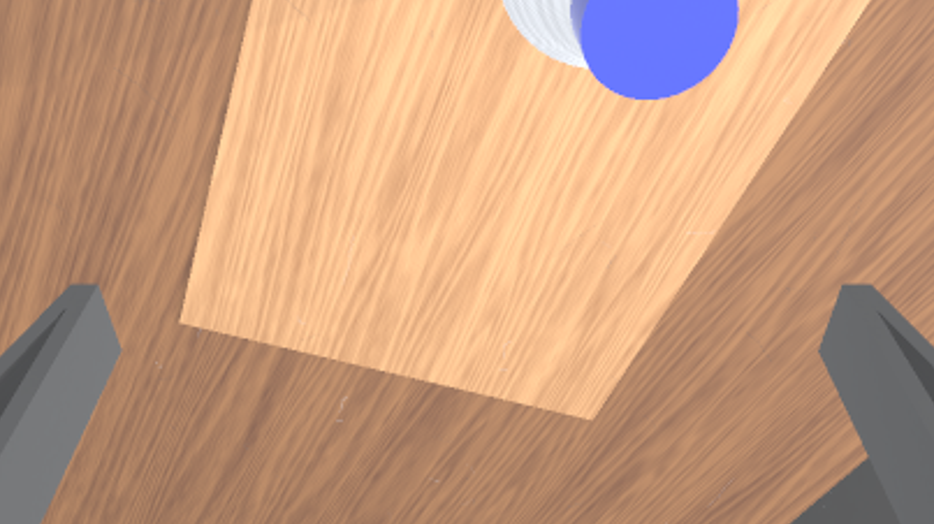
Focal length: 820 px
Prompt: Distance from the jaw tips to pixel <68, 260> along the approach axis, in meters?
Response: about 0.202m

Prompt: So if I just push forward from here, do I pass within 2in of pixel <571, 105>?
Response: nope

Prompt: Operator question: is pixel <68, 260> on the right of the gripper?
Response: nope

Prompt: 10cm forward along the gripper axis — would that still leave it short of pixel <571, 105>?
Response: yep

